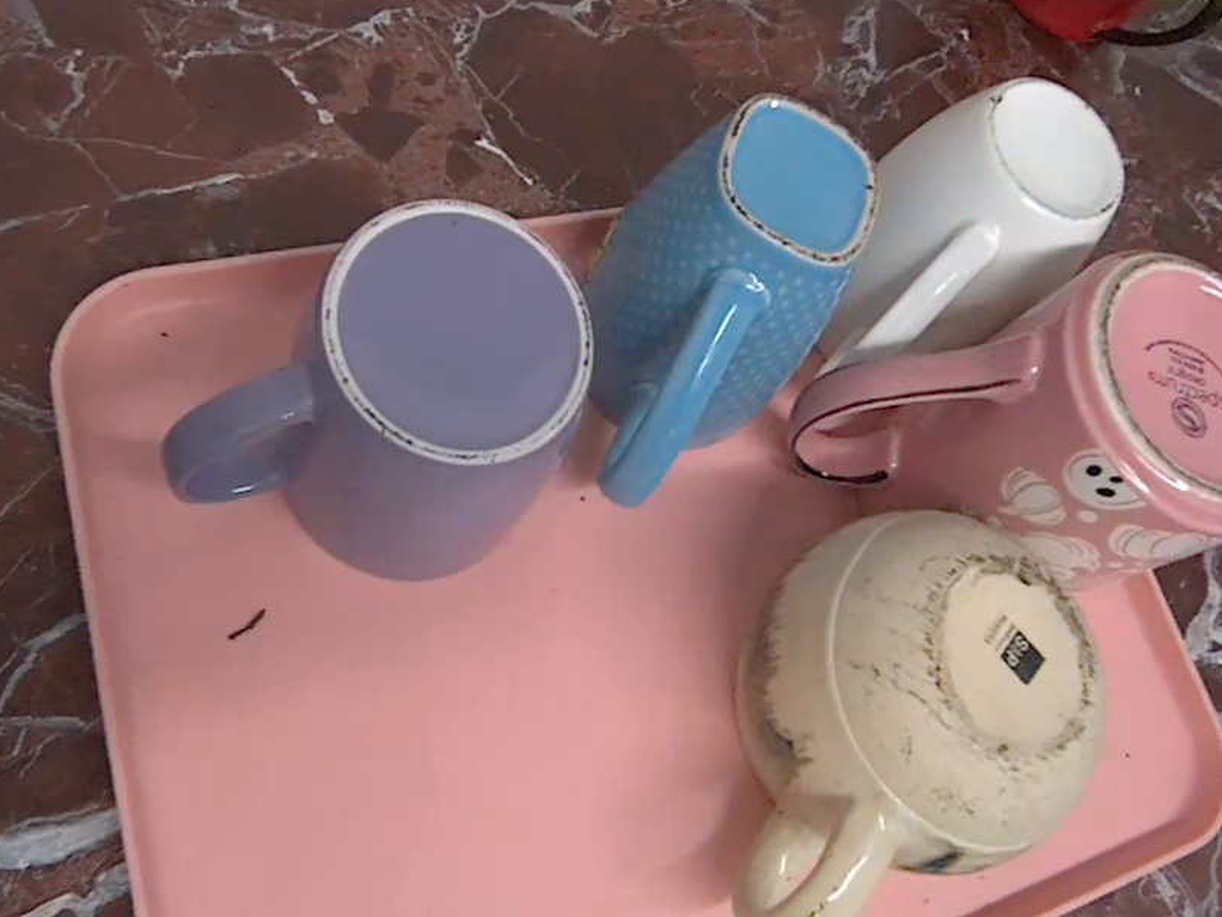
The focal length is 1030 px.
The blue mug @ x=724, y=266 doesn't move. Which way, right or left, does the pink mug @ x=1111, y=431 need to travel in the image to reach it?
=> left
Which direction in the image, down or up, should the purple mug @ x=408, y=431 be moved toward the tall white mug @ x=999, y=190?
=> up
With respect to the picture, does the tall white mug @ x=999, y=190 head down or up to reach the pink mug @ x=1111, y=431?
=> down
